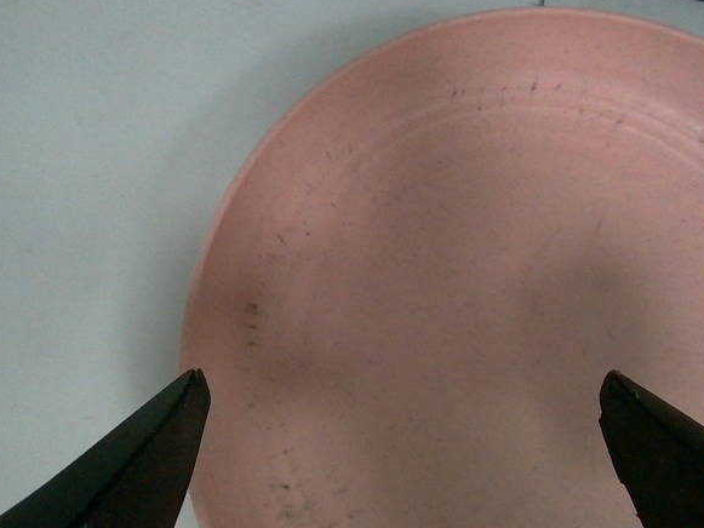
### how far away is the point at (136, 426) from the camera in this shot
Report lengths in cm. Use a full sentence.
The distance between the lens and the point at (136, 426) is 8.0 centimetres.

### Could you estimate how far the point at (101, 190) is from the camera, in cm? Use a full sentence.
The range from the camera to the point at (101, 190) is 17.7 centimetres.

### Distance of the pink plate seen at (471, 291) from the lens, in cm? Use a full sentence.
Along the camera's viewing axis, the pink plate seen at (471, 291) is 16.3 centimetres out.

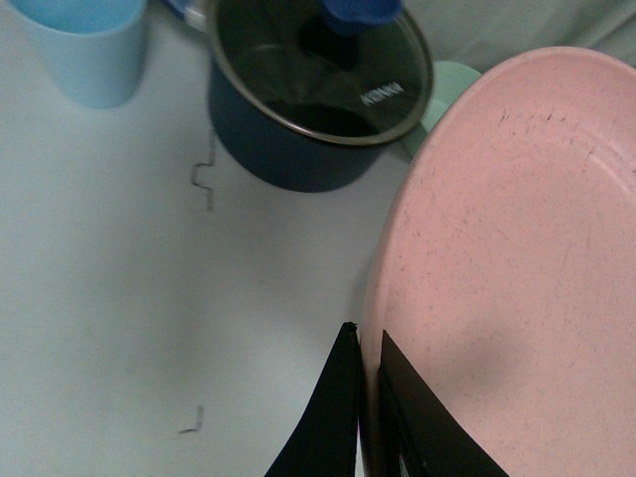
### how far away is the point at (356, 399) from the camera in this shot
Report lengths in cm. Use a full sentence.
The distance between the lens and the point at (356, 399) is 7.3 centimetres.

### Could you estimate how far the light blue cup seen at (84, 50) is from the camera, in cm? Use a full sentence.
The range from the camera to the light blue cup seen at (84, 50) is 24.1 centimetres.

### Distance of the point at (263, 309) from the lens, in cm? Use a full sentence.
Along the camera's viewing axis, the point at (263, 309) is 29.8 centimetres out.

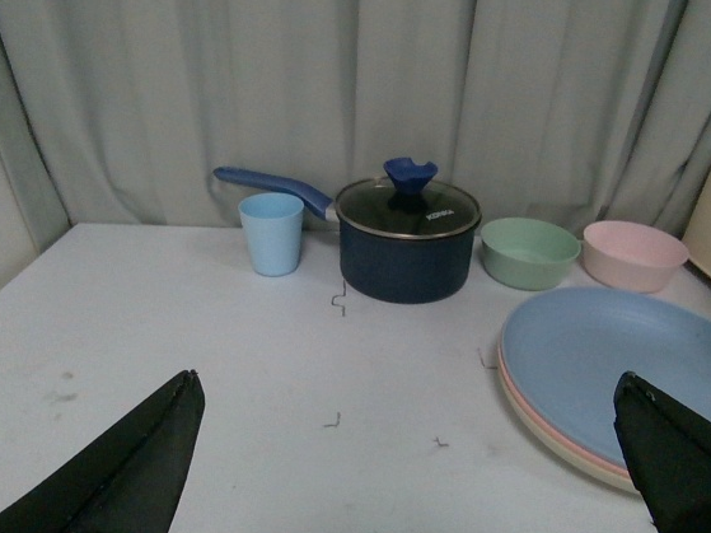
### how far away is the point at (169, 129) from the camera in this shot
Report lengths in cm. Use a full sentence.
The distance between the lens and the point at (169, 129) is 62.7 centimetres.

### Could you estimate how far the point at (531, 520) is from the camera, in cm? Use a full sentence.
The range from the camera to the point at (531, 520) is 35.4 centimetres.

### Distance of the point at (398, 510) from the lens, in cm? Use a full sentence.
Along the camera's viewing axis, the point at (398, 510) is 36.0 centimetres out.

